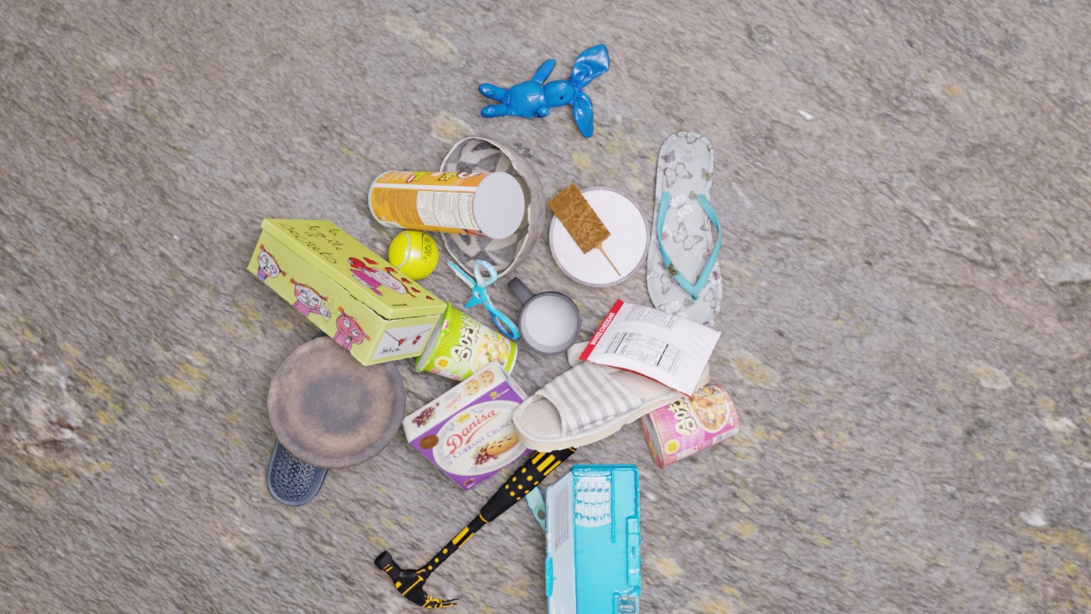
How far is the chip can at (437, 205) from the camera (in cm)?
95.3
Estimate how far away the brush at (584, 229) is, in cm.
99.3
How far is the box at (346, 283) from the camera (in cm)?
96.7
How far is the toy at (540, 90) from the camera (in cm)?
101.0
